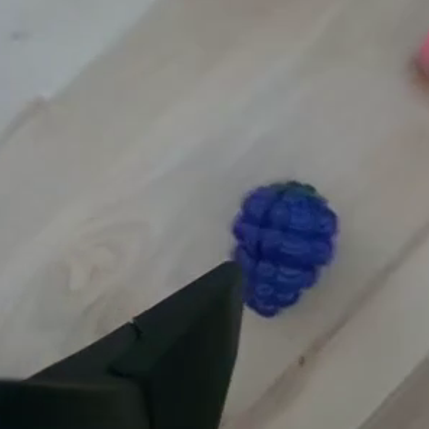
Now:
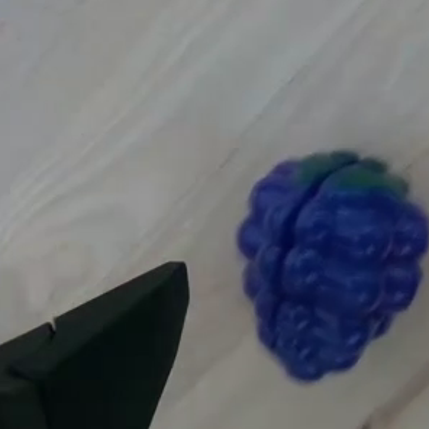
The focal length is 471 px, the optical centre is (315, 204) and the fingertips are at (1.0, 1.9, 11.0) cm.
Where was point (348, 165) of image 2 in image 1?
[295, 187]
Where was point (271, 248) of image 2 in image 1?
[253, 229]
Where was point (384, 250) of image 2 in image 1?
[315, 230]
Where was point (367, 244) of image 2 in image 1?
[306, 226]
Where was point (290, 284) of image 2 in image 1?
[264, 251]
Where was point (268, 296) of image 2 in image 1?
[251, 259]
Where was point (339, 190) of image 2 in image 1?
[291, 199]
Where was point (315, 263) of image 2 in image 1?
[278, 237]
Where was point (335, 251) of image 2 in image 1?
[289, 231]
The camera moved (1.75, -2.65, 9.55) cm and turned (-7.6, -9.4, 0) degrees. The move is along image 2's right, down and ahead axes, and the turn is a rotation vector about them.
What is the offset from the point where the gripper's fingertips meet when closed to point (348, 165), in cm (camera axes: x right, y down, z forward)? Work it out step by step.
Same point in image 1: (295, 187)
Lens distortion: small
Corrected for the turn = (295, 187) rotated by (7.6, 9.4, 0) degrees = (373, 123)
Shift in y = 123 − 165 = -42 px
Pixels from centre = 123 − 204 = -81 px
Depth = (focal length × move down − pixels from centre × move ahead) / shift = (471 × (-2.65) − (-81) × 9.55) / (-42) = (-1248.15 − (-773.55)) / (-42) = -474.6 / (-42) = 11.3 cm
Right of the camera = (x − centre x) × depth / focal length = (348 − 315) × 11.3 / 471 = 0.8 cm
Down from the camera = (y − centre y) × depth / focal length = (165 − 204) × 11.3 / 471 = -0.9 cm
Offset = (right, down, depth) − fingertips = (0.8, -0.9, 11.3) − (1.0, 1.9, 11.0) = (-0.2, -2.8, 0.3) cm
If I closed now, would that point be between the fingertips? no
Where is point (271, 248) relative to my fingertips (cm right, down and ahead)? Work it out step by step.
Same point in image 1: (253, 229)
Lens distortion: small
Corrected for the turn = (253, 229) rotated by (7.6, 9.4, 0) degrees = (331, 166)
Shift in y = 166 − 248 = -82 px
Pixels from centre = 166 − 204 = -38 px
Depth = (focal length × move down − pixels from centre × move ahead) / shift = (471 × (-2.65) − (-38) × 9.55) / (-82) = (-1248.15 − (-362.9)) / (-82) = -885.25 / (-82) = 10.8 cm
Right of the camera = (x − centre x) × depth / focal length = (271 − 315) × 10.8 / 471 = -1.0 cm
Down from the camera = (y − centre y) × depth / focal length = (248 − 204) × 10.8 / 471 = 1.0 cm
Offset = (right, down, depth) − fingertips = (-1.0, 1.0, 10.8) − (1.0, 1.9, 11.0) = (-2.0, -0.9, -0.2) cm
If I closed now, would that point be between the fingertips? maybe
